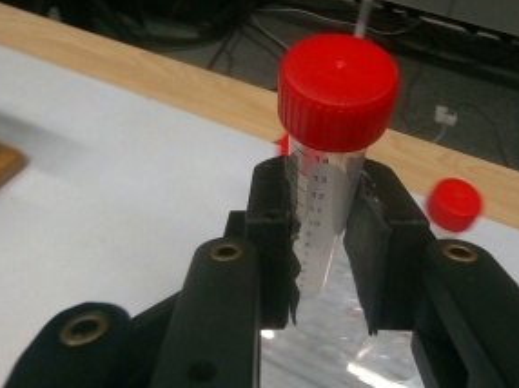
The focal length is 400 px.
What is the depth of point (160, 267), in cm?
26.7
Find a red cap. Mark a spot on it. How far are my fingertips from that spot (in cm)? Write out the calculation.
Where the fingertips would meet: pixel (311, 192), depth ~ 11.2 cm
Red cap: pixel (338, 73), depth ~ 5.5 cm
Forward = object depth - fingertip depth = 5.5 - 11.2 = -5.7 cm
Right of the fingertips ~ -0.1 cm
Down from the fingertips ~ -2.0 cm
Total distance = sqrt(forward**2 + right**2 + down**2) = sqrt((-5.7)**2 + (-0.1)**2 + (-2.0)**2) = 6.0 cm
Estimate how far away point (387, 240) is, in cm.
7.3
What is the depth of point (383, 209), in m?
0.077
